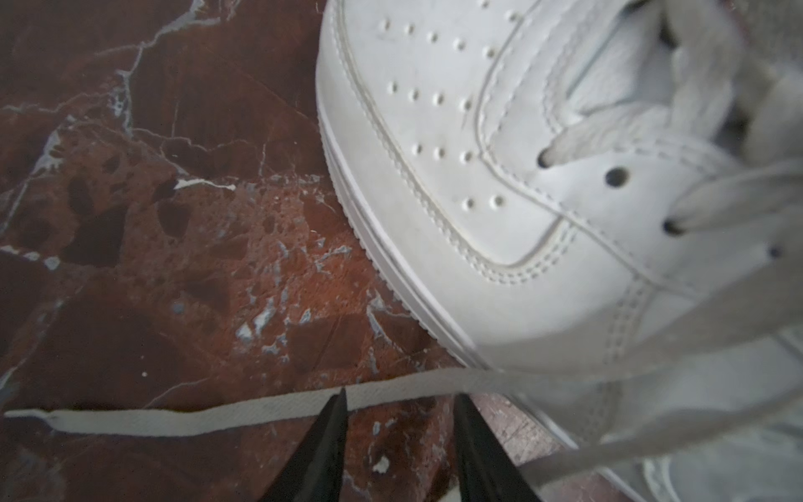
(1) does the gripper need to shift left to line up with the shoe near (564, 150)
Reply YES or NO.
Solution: NO
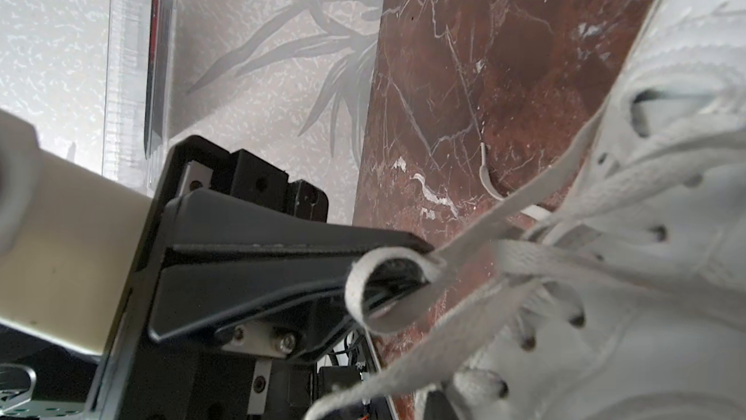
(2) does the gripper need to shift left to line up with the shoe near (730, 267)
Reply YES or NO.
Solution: NO
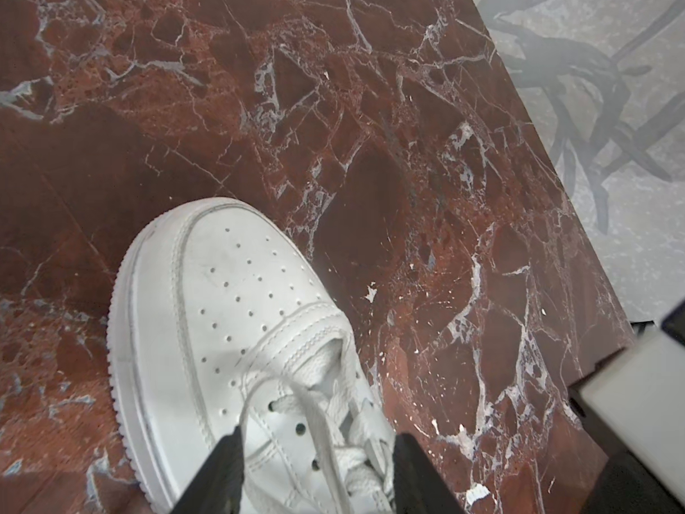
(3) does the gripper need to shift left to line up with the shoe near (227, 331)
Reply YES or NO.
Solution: YES
